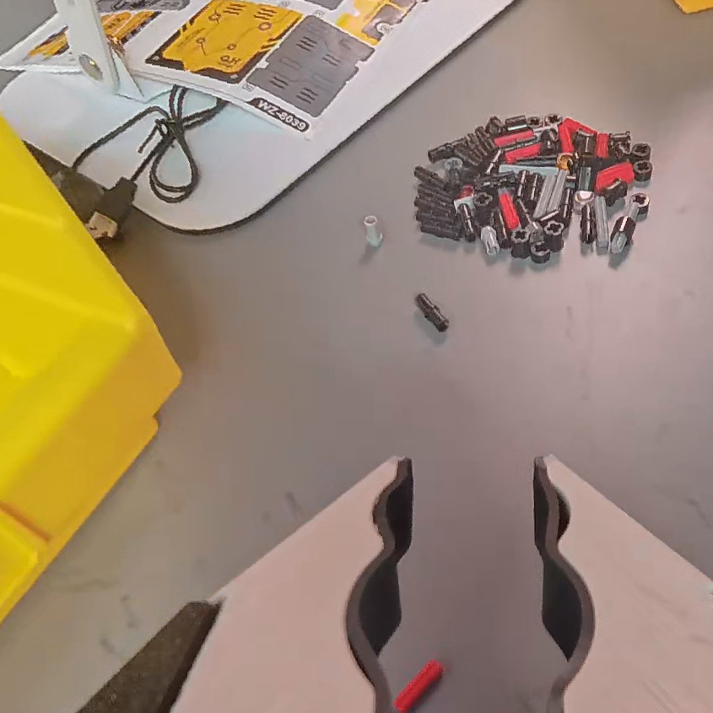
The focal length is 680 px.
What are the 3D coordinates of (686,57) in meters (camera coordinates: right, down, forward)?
(0.147, -0.125, 0.317)

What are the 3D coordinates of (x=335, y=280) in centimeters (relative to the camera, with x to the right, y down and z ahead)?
(-0.4, -2.4, 27.6)

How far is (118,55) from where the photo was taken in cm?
35.1

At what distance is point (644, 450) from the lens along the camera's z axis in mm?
198

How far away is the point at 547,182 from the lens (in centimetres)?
28.0

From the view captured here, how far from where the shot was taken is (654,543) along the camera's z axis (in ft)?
0.316

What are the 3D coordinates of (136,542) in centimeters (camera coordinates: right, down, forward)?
(-6.7, 6.0, 22.0)

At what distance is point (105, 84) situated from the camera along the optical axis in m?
0.358

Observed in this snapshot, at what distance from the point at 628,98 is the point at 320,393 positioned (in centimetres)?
18.7

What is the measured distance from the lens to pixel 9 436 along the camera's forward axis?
0.613ft

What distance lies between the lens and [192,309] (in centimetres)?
28.2

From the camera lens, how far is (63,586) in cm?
21.5

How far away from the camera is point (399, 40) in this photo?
36.0 centimetres
